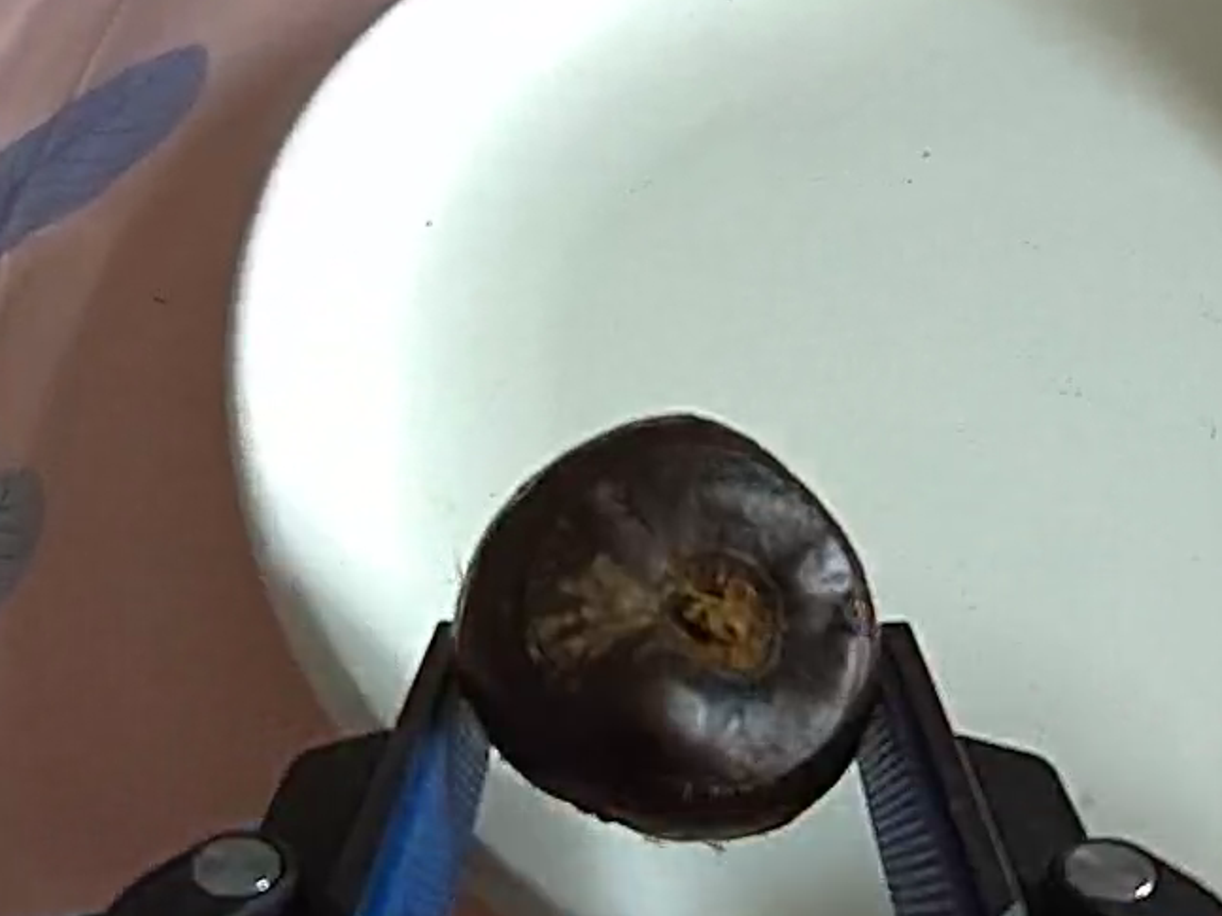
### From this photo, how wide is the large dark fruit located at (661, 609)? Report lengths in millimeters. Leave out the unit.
40

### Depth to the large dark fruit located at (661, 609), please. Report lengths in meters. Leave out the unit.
0.103

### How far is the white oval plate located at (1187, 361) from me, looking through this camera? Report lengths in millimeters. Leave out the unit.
207

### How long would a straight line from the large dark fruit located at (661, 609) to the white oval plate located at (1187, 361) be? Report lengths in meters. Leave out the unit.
0.146

